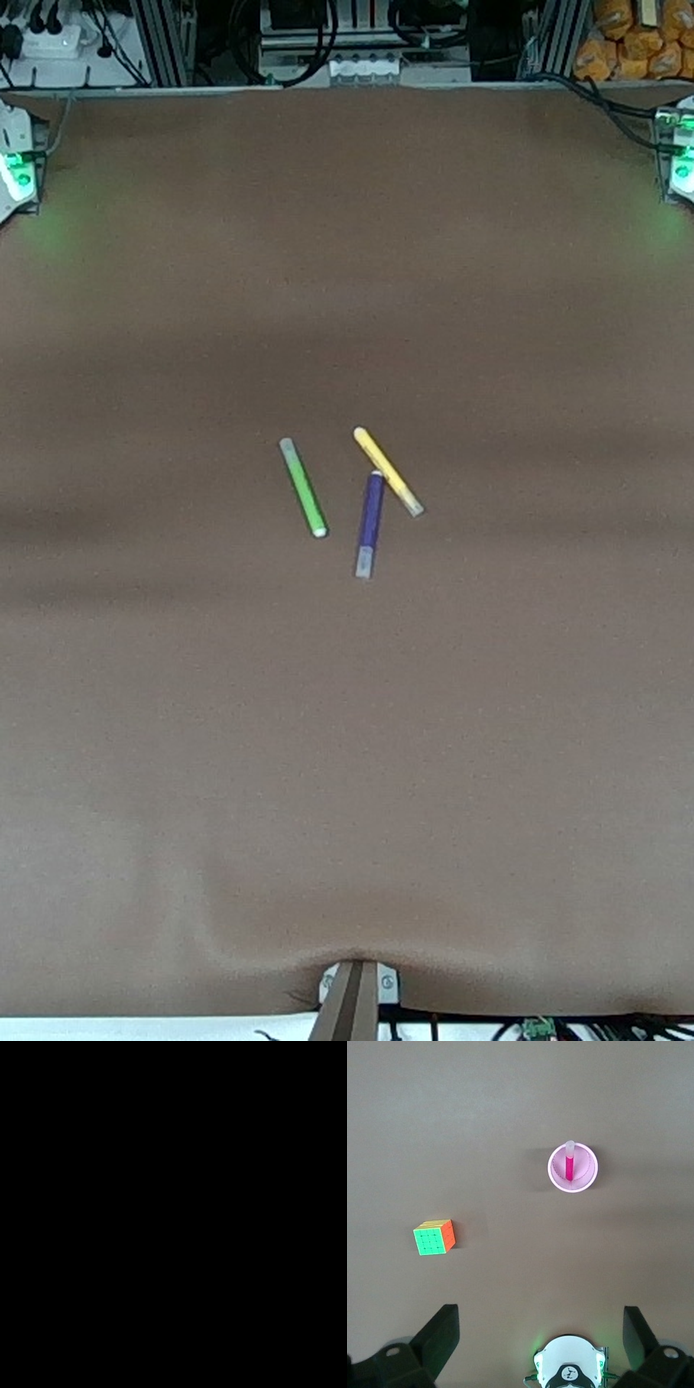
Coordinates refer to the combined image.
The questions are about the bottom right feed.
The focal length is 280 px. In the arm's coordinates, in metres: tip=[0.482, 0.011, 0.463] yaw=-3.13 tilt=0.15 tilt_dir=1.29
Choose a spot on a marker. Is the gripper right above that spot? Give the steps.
Marker: at (569, 1166)
Spot straight below the gripper: (562, 1197)
Gap right in the picture ≈ 0.016 m
Gap up in the picture ≈ 0.069 m
Picture right, in the arm's axes = (cos(yaw), sin(yaw)) = (cos(-3.13), sin(-3.13)) = (-1.000, -0.012)
Picture up, in the arm's axes = (-sin(yaw), cos(yaw)) = (0.012, -1.000)
Move = gap right · picture right + gap up · picture up = 0.016 · (-1.000, -0.012) + 0.069 · (0.012, -1.000) = (-0.015, -0.069) m
Goal = tip + move = (0.482, 0.011) + (-0.015, -0.069) = (0.467, -0.058) m
Length of the move = √((-0.015)² + (-0.069)²) = 0.071 m
Lined up (within 0.02 m)? 0.071 ≥ 0.02, so no
